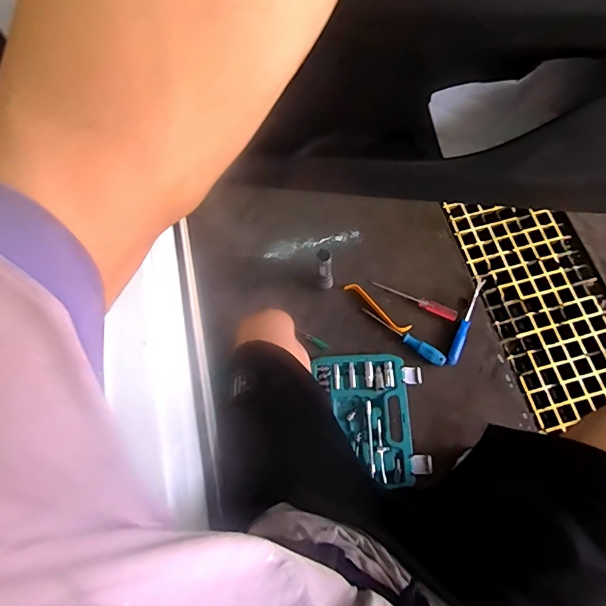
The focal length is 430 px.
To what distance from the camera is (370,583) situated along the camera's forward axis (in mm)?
444

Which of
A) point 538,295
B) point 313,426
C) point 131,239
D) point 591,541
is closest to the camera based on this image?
point 131,239

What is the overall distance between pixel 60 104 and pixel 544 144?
0.444 meters

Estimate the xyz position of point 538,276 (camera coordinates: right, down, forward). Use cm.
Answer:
(54.1, -6.0, 94.7)

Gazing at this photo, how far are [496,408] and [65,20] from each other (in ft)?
3.039

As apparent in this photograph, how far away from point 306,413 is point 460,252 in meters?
0.526

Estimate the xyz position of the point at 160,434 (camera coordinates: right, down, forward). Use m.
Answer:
(-0.189, 0.174, 0.594)

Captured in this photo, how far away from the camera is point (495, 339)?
0.919 m

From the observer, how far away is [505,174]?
1.581ft

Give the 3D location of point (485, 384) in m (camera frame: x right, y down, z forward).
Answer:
(0.383, 0.169, 0.885)

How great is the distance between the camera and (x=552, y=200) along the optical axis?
544 mm

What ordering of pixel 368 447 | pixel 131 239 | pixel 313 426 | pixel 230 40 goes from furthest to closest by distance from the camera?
pixel 368 447 > pixel 313 426 > pixel 131 239 > pixel 230 40

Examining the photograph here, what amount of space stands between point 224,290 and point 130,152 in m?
0.858

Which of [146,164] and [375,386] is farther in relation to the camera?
[375,386]

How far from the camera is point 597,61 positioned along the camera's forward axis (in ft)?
1.387

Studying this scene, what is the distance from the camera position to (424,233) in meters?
1.002

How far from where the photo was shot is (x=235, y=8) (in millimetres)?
137

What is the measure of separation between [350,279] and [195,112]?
0.821m

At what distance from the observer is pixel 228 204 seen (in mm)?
989

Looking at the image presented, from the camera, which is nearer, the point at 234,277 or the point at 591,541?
the point at 591,541

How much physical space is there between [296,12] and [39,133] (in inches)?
3.88

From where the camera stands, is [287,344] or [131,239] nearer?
[131,239]

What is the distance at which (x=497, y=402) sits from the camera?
87.4 centimetres
